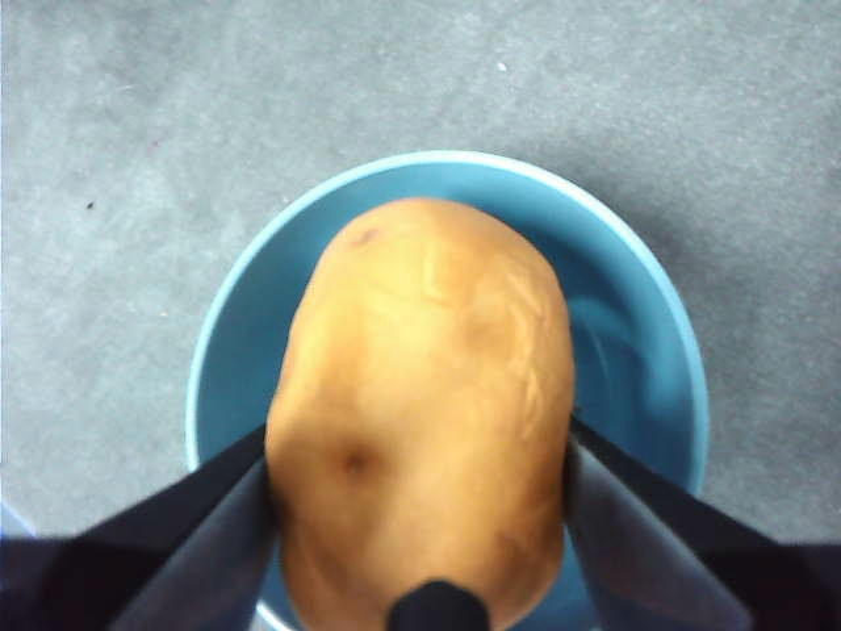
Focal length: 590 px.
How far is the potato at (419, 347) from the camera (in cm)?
10.0
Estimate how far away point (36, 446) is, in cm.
22.5
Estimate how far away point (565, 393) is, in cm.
10.4
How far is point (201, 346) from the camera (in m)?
0.15
